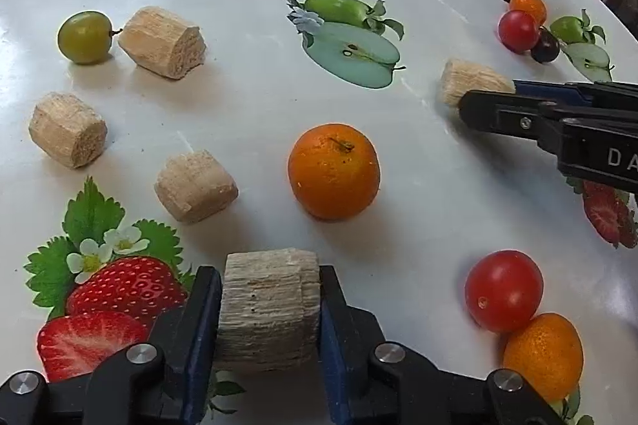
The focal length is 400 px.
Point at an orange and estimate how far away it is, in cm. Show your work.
Pixel: (332, 164)
Edges: (324, 124), (343, 218)
Span in pixels = √((343 - 324)² + (218 - 124)²) = 96 px
Real span ≈ 3.4 cm
Depth = focal length · real span / span in pixels = 400 · 3.4 / 96 = 14.2 cm
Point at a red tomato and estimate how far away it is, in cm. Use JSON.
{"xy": [504, 283], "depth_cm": 11.7}
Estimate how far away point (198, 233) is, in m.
0.140
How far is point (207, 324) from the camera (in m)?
0.094
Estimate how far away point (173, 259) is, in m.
0.133
